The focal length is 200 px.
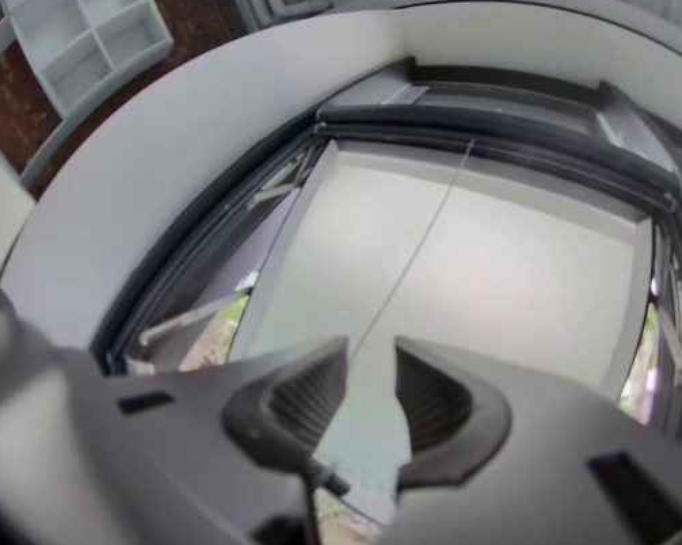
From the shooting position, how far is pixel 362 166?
19.73 inches

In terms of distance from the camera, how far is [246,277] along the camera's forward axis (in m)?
0.555

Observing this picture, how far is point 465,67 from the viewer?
1.708ft

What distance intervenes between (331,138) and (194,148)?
1.134 ft

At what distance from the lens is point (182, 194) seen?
373 millimetres

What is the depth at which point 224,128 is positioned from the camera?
14.38 inches

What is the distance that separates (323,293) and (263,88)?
529 millimetres

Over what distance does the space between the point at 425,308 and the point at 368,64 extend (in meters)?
0.880

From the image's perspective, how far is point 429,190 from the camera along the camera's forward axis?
400 mm

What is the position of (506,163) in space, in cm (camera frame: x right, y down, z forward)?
(30.1, -19.2, 26.6)

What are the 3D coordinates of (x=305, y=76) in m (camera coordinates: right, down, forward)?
(-0.118, -0.547, 0.422)

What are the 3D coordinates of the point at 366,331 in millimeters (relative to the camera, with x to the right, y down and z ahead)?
(51, 122, 415)

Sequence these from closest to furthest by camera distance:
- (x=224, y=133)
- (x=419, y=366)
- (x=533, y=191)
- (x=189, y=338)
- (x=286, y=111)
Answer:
(x=419, y=366) → (x=533, y=191) → (x=224, y=133) → (x=286, y=111) → (x=189, y=338)

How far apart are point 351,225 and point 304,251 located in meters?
0.147

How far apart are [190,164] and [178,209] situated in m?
0.101

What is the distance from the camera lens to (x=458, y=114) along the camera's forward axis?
0.264 meters

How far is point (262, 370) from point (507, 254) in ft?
1.355

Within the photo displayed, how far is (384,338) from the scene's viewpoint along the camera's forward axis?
39.5cm

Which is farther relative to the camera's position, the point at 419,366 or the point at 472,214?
the point at 472,214

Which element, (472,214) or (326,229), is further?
(326,229)

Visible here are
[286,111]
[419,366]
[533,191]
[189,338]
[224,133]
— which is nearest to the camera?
[419,366]

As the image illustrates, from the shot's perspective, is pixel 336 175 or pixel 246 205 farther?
pixel 336 175

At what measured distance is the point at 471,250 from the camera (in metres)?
0.340
